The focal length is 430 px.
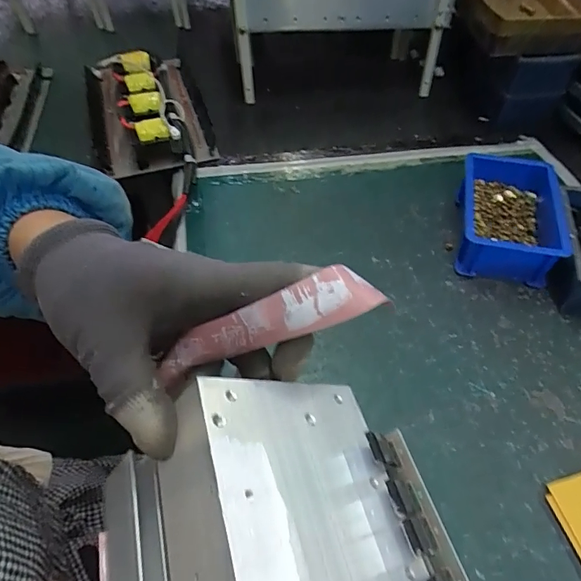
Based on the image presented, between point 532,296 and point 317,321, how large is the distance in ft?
1.020

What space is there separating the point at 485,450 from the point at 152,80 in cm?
60.7

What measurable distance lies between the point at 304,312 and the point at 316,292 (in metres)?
0.011

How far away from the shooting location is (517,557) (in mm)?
286

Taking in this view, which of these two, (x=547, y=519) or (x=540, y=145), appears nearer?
(x=547, y=519)

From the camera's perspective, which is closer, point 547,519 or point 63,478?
point 547,519

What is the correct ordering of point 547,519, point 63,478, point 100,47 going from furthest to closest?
point 100,47 > point 63,478 > point 547,519

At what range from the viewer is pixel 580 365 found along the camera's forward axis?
372 millimetres

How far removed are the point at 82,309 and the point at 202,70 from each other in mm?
869

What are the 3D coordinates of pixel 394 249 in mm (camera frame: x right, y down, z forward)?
(114, -45, 463)

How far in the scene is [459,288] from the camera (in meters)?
0.433

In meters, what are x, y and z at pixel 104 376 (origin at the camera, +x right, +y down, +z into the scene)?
(-0.080, 0.037, 0.195)

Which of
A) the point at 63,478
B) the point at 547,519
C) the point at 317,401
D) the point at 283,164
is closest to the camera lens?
the point at 317,401

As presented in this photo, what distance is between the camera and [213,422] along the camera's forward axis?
183mm

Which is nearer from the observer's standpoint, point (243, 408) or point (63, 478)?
point (243, 408)

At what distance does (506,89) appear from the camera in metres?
0.596

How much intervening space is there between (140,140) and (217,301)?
418 mm

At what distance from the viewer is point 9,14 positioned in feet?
2.942

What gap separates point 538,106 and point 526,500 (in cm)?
55.9

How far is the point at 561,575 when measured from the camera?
0.278 metres

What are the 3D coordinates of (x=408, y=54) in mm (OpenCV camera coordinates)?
(218, -433, 777)

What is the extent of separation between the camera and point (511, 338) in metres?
0.393

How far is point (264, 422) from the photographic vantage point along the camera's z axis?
20.0cm
